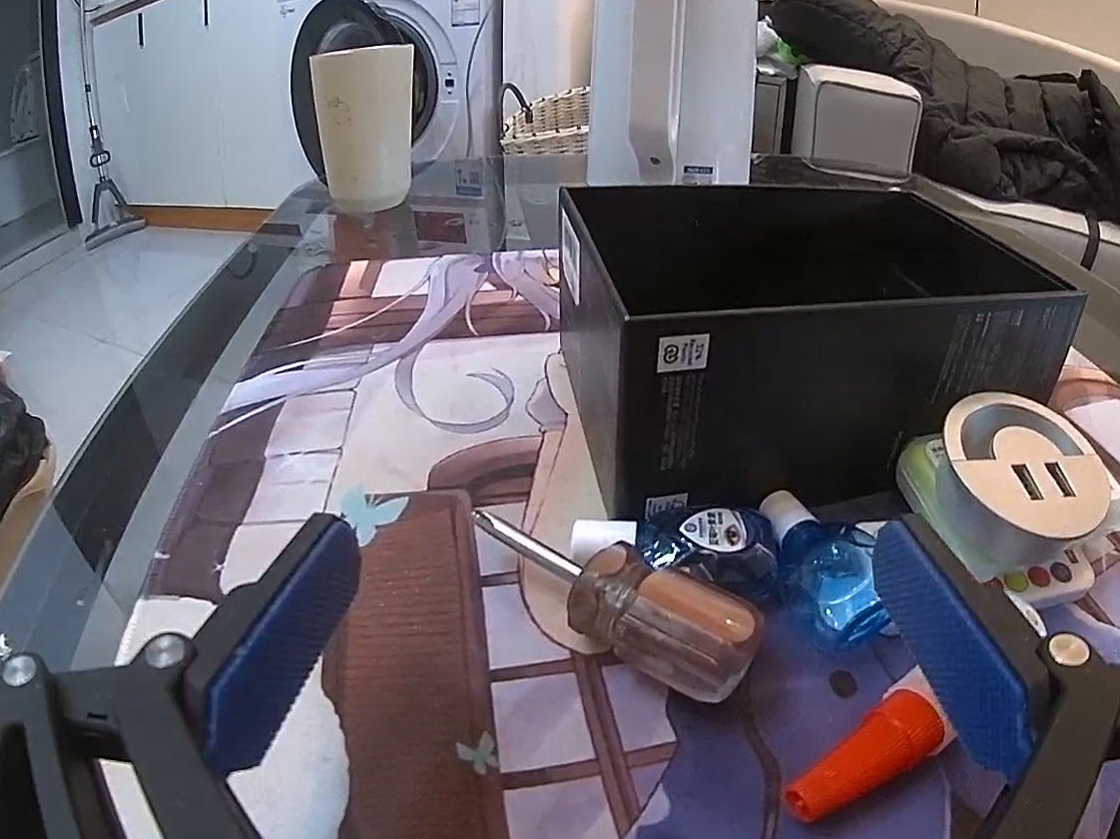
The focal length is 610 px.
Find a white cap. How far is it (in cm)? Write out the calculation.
Location: (591, 534)
Edge pixels: (570, 542), (633, 542)
Size in the image = 633 - 570 = 63 px
Actual size ≈ 1.7 cm
Distance = focal length · actual size / size in the image = 610 · 1.7 / 63 = 16.5 cm
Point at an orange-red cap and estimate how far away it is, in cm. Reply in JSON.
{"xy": [901, 732], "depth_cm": 10.0}
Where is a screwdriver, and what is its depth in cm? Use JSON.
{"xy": [680, 629], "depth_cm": 12.3}
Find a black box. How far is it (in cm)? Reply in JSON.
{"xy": [752, 340], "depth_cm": 14.8}
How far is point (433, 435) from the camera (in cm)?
21.5
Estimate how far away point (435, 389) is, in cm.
24.0
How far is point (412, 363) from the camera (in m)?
0.255
